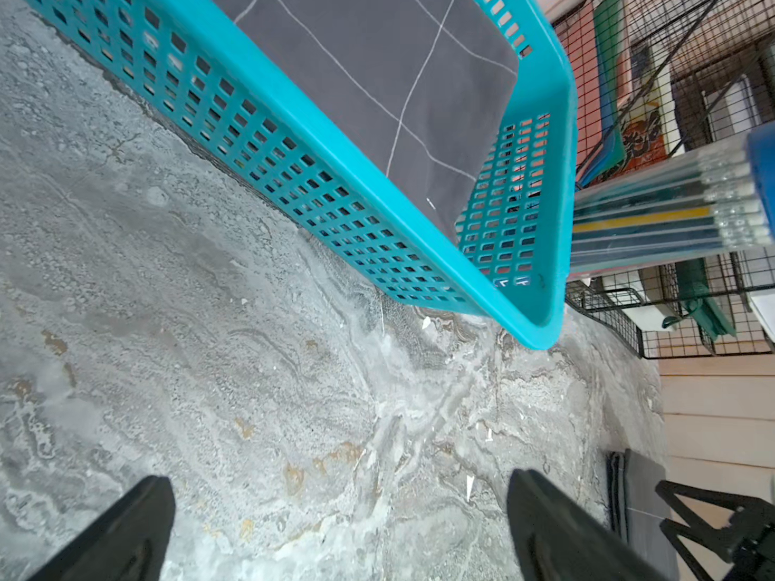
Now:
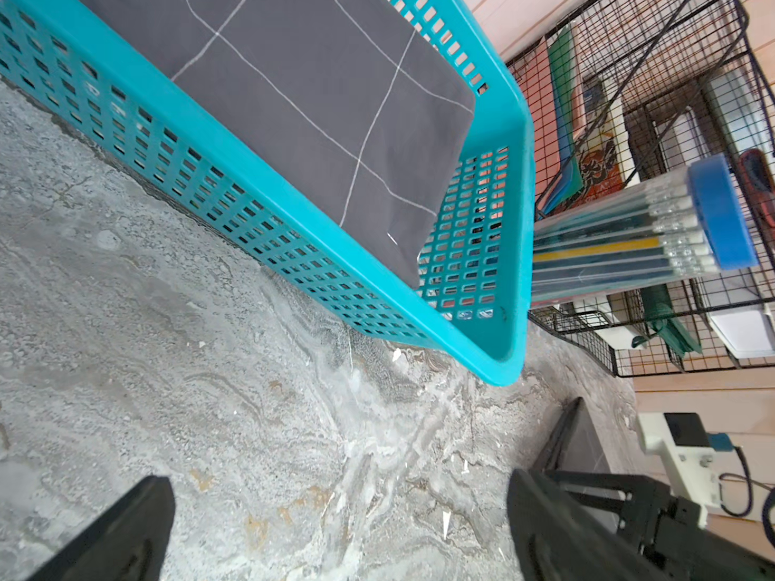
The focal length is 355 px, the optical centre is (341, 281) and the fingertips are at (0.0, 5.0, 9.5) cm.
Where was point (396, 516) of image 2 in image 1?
[422, 476]
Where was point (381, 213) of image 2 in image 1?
[421, 176]
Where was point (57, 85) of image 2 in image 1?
[114, 37]
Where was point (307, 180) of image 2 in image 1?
[356, 135]
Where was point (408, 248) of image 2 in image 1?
[447, 214]
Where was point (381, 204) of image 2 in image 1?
[421, 167]
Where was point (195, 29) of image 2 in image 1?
out of view
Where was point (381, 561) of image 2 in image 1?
[407, 516]
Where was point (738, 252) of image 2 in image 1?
out of view
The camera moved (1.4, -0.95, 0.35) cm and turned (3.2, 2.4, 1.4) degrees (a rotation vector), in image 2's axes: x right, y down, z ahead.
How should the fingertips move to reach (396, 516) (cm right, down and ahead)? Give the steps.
Same point in image 1: (422, 476)
Lens distortion: small
Without the rotation = (422, 476) rotated by (-3.2, -2.4, -1.4) degrees = (414, 499)
Disparity in x = 414 − 396 = 18 px
Pixels from centre = 414 − 341 = 73 px
Depth = (focal length × move right − pixels from centre × move ahead) / disparity = (355 × 1.4 − 73 × 0.35) / 18 = (497 − 25.55) / 18 = 471.45 / 18 = 26.2 cm
Right of the camera ≈ 4.1 cm
Down from the camera ≈ 16.2 cm
Offset = (right, down, depth) − fingertips = (4.1, 16.2, 26.2) − (0.0, 5.0, 9.5) = (4.1, 11.2, 16.7) cm
Would closing now pinch that exact spot? no
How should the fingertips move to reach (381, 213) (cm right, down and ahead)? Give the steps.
Same point in image 1: (421, 176)
Lens distortion: small
Without the rotation = (421, 176) rotated by (-3.2, -2.4, -1.4) degrees = (402, 196)
Disparity in x = 402 − 381 = 21 px
Pixels from centre = 402 − 341 = 61 px
Depth = (focal length × move right − pixels from centre × move ahead) / disparity = (355 × 1.4 − 61 × 0.35) / 21 = (497 − 21.35) / 21 = 475.65 / 21 = 22.6 cm
Right of the camera ≈ 2.5 cm
Down from the camera ≈ -4.1 cm
Offset = (right, down, depth) − fingertips = (2.5, -4.1, 22.6) − (0.0, 5.0, 9.5) = (2.5, -9.1, 13.1) cm
Would closing now pinch that exact spot? no
